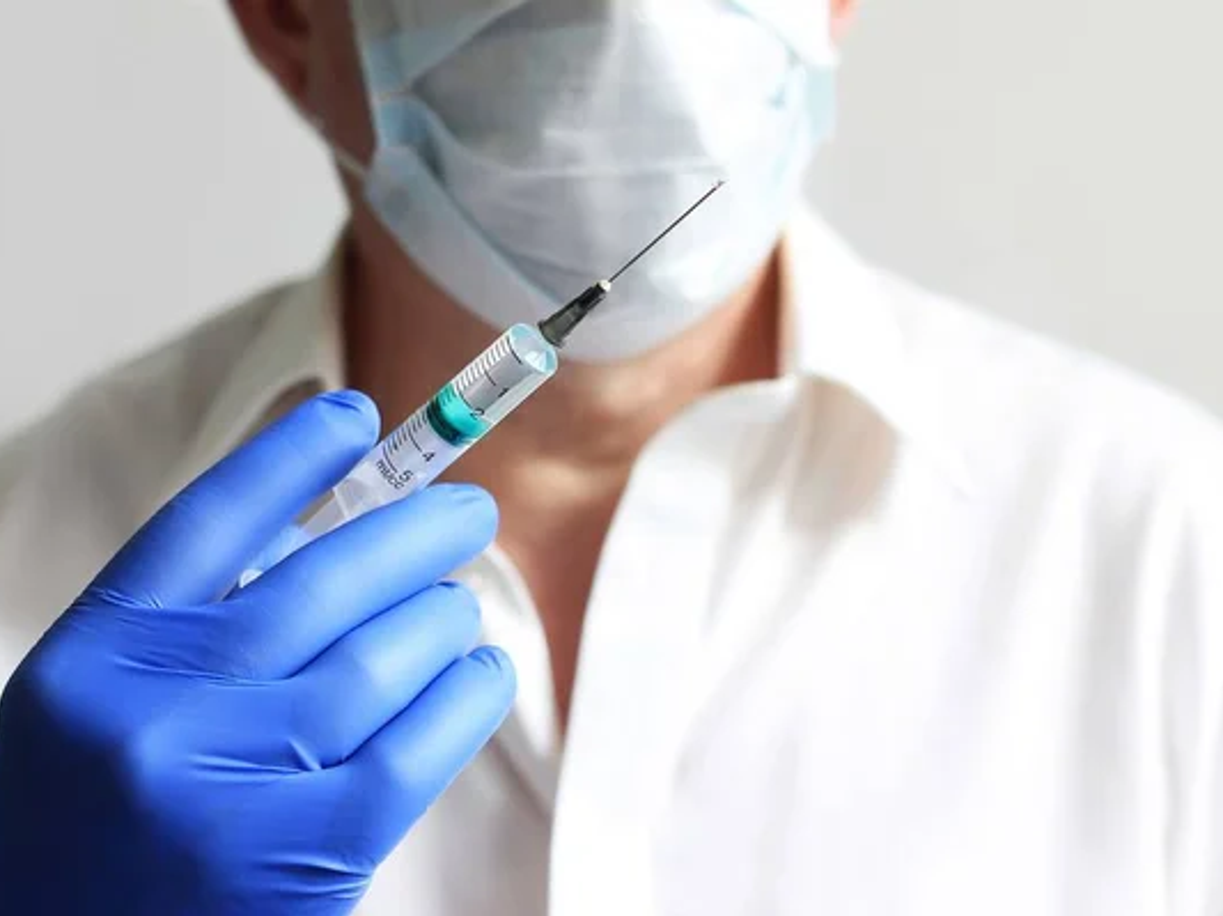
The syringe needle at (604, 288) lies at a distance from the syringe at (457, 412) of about 36 mm.
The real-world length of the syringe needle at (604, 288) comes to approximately 44 mm.
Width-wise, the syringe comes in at 12 mm.
